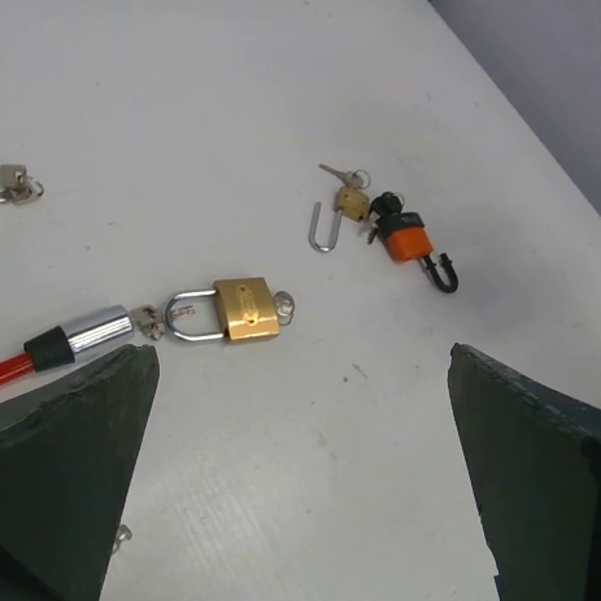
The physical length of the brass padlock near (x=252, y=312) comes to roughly 0.10 metres.
